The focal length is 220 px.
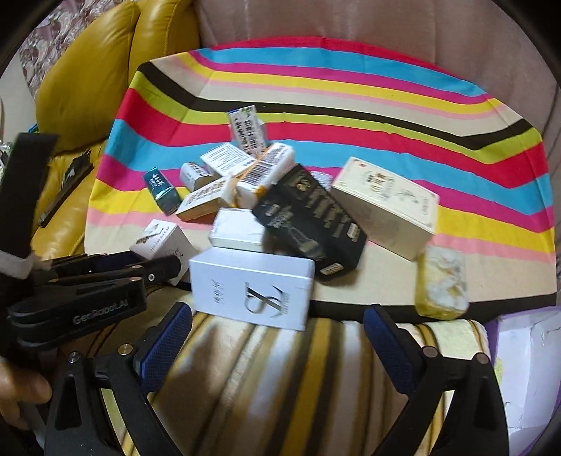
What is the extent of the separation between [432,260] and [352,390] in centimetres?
12.3

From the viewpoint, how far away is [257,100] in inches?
14.45

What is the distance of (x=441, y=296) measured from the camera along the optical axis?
0.427ft

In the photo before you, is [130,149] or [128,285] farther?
[130,149]

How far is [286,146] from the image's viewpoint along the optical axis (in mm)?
195

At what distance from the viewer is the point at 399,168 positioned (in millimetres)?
246

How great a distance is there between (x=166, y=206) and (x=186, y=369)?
7.04 inches

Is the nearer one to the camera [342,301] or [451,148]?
[342,301]

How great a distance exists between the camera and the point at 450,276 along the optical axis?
136 mm

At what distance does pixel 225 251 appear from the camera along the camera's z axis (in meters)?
0.155

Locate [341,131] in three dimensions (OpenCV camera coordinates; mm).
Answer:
(104, -177, 300)

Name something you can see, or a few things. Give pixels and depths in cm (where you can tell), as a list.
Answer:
- striped cushion (281, 386): 9.7 cm
- purple-rimmed white box (526, 368)
- black monogram (252, 286): 13.2 cm
- black box (310, 219): 13.4 cm
- yellow wrapped block (442, 281): 13.6 cm
- cream box (386, 207): 15.1 cm

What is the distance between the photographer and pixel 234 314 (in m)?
0.139

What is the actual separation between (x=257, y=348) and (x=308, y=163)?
0.219 meters

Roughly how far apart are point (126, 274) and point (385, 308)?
0.188m

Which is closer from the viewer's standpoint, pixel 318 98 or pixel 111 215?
pixel 111 215

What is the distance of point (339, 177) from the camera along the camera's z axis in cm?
17.0

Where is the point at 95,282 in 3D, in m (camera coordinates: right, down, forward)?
(-0.096, 0.021, 0.084)
